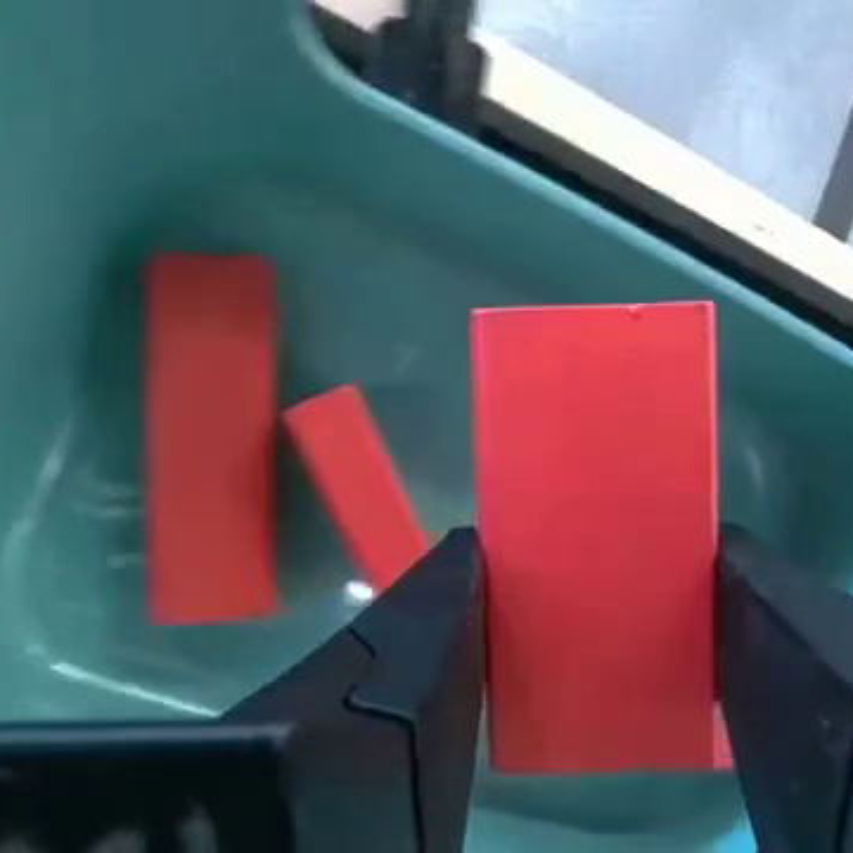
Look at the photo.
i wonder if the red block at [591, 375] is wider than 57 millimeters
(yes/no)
No
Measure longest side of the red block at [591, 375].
5.7 centimeters
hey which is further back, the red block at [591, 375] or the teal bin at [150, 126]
The teal bin
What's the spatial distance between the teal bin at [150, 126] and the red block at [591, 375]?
9.7 centimeters
